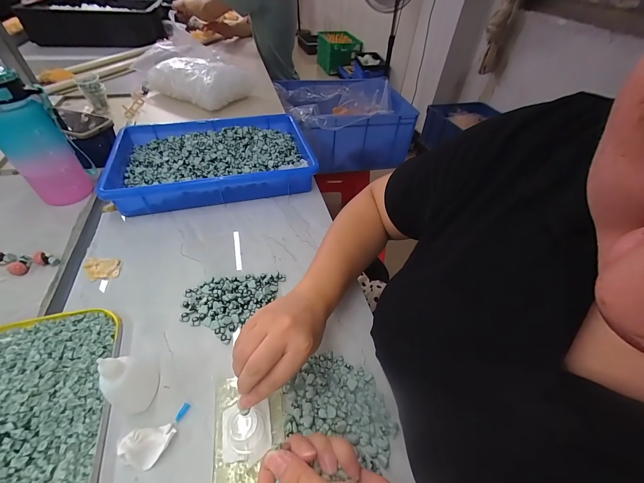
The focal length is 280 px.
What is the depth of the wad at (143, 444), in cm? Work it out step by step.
Edges: (171, 423), (137, 469)
Physical span ≈ 5.5 cm
Span in pixels = sqrt((171 - 137)^2 + (469 - 423)^2) = 57 px
Distance = focal length * physical span / span in pixels = 280 * 5.5 / 57 = 27.0 cm
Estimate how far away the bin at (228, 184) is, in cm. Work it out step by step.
Edges: (97, 183), (318, 166)
Physical span ≈ 45.8 cm
Span in pixels = sqrt((318 - 97)^2 + (183 - 166)^2) = 222 px
Distance = focal length * physical span / span in pixels = 280 * 45.8 / 222 = 57.8 cm
